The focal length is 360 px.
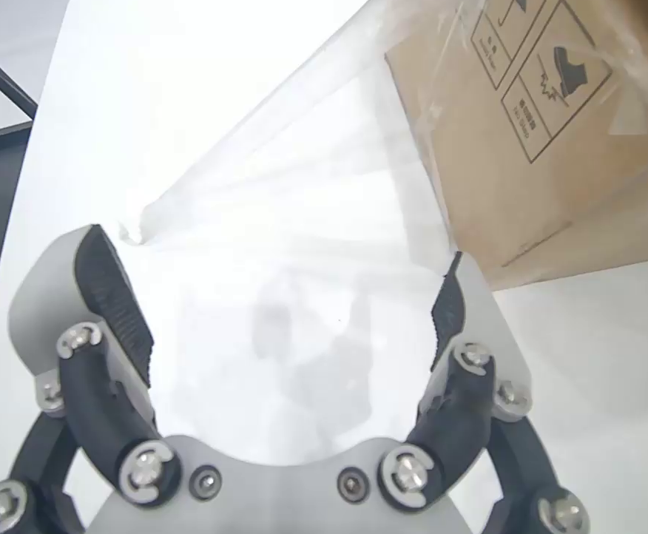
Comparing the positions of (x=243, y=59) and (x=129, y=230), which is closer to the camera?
(x=129, y=230)

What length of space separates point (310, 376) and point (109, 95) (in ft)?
1.009

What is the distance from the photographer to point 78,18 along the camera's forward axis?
326 mm

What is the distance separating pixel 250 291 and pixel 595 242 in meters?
0.187

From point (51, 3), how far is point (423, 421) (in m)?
2.010

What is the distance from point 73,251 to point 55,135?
29.0 cm

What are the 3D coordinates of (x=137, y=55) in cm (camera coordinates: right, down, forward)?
(-18.2, -20.8, 30.6)

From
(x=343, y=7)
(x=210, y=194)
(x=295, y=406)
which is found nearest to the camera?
(x=295, y=406)

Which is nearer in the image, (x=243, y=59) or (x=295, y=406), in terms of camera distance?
(x=295, y=406)

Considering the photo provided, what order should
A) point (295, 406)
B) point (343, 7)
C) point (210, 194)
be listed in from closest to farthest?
point (295, 406)
point (210, 194)
point (343, 7)

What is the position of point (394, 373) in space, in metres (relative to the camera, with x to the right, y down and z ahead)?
(0.042, 0.063, 0.225)

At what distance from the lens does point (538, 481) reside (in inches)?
3.14

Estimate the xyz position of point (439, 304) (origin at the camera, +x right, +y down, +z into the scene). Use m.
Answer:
(0.036, 0.012, 0.119)

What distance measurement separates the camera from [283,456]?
0.690 ft

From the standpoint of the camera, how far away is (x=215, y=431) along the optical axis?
21.3 centimetres

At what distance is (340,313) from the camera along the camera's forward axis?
9.28 inches

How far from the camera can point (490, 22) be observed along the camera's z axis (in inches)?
5.91

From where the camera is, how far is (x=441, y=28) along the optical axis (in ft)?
0.639

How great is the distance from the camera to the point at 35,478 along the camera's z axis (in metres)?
0.068

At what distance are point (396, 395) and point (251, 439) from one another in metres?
0.089

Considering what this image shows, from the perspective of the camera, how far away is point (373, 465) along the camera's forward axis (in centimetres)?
6.6

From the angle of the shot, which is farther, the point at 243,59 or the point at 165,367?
the point at 243,59
